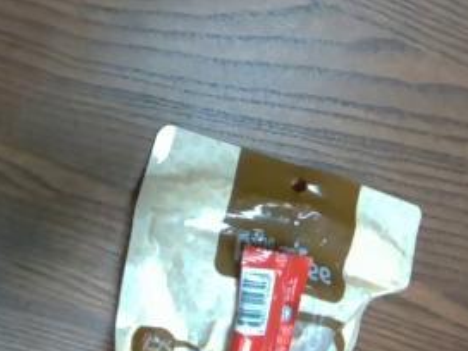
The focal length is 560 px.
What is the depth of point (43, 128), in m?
0.271
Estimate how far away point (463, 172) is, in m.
0.313
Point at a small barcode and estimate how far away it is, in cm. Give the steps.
Pixel: (255, 296)
Edges: (251, 335), (258, 268)
Apparent size = √((258 − 251)² + (335 − 268)²) = 67 px
True size ≈ 3.3 cm
Depth = focal length × true size / apparent size = 560 × 3.3 / 67 = 27.6 cm
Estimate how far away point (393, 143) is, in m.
0.303
